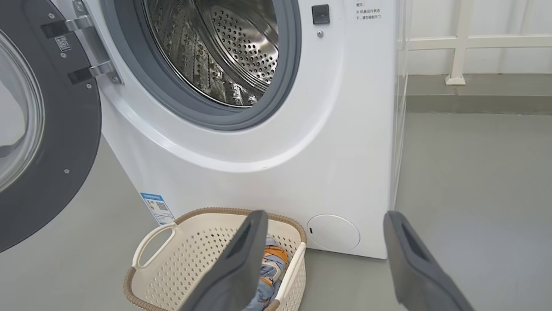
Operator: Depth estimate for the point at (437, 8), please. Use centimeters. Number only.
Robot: 99.3
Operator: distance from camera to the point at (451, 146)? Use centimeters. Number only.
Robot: 85.0
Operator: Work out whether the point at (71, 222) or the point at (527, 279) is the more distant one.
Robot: point at (71, 222)
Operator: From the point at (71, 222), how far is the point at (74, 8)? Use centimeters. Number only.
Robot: 64.5
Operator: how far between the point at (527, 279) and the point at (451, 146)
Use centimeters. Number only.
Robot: 48.0
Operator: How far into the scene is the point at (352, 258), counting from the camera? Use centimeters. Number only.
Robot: 57.5
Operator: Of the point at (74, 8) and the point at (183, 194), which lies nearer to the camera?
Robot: point at (74, 8)
